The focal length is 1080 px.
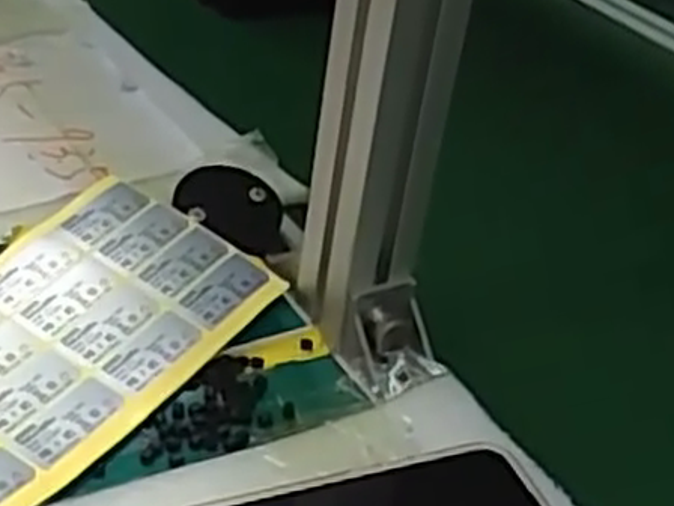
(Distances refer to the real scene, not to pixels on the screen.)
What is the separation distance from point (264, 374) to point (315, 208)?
8.3 centimetres

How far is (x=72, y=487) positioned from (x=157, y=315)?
108mm

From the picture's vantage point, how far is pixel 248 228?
1.893 feet

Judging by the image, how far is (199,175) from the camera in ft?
1.947

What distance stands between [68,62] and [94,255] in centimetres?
23.5

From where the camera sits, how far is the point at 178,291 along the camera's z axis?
1.741ft

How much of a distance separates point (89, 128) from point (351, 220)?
8.75 inches

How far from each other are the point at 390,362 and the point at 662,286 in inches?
12.14

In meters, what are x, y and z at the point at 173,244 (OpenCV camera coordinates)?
(-0.084, -0.004, 0.550)

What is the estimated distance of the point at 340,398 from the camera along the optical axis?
50.4 centimetres

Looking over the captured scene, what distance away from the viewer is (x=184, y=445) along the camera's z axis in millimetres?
469

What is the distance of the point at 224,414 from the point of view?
1.597 feet

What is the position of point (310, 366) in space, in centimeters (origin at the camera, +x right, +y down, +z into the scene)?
(-1.3, 5.4, 52.1)

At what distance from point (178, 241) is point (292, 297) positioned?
0.214ft

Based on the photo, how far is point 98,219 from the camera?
21.83 inches

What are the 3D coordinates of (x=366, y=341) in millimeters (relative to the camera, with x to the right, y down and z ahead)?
(13, 41, 515)

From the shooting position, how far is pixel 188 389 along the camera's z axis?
0.491 meters

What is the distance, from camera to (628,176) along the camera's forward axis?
0.722 meters
